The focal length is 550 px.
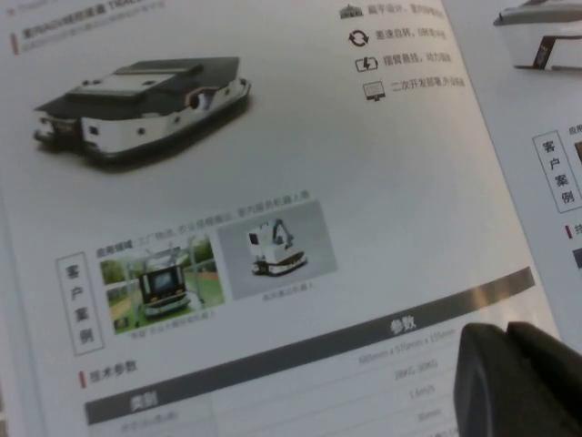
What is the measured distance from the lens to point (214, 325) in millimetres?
213

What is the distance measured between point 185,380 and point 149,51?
139 mm

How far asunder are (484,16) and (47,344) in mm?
247

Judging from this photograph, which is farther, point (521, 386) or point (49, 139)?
point (49, 139)

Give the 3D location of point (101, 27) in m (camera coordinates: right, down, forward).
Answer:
(-0.082, -0.088, 0.245)

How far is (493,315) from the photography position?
0.228 m

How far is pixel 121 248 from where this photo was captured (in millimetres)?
219

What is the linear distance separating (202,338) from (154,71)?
11.5 centimetres

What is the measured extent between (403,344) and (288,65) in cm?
12.7

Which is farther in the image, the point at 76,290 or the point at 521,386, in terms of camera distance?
the point at 76,290

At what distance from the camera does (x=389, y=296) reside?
0.725 ft

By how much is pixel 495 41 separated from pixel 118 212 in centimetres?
19.4

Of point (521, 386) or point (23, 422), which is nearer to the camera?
point (521, 386)

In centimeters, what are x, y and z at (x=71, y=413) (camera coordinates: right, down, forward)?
(-8.3, 7.2, 21.2)

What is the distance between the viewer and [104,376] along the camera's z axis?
0.687 feet

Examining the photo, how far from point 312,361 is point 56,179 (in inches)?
5.02

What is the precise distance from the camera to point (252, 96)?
234mm

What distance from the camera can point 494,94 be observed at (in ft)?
0.857

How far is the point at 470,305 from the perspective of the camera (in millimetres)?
227

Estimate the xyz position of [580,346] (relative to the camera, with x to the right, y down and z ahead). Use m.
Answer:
(0.126, 0.052, 0.239)

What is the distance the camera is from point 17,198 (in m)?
0.229
